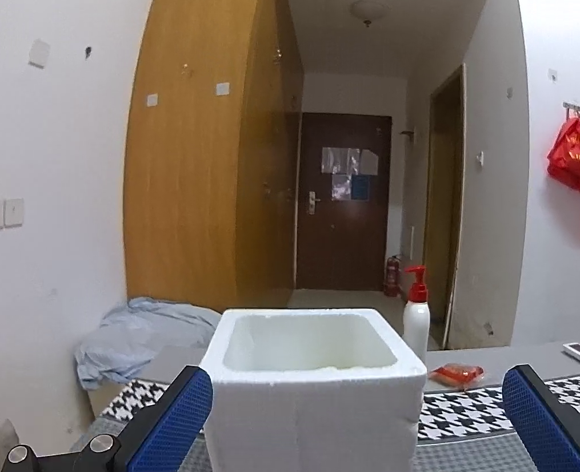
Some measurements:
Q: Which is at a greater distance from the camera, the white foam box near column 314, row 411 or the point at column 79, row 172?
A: The point at column 79, row 172.
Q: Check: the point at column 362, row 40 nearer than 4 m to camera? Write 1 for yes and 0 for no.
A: 1
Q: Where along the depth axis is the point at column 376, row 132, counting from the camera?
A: 3.88 m.
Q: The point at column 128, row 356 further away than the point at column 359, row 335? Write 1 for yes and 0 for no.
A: 1
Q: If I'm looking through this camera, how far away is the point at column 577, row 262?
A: 1.25 m.
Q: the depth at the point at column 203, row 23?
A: 1.47 m.
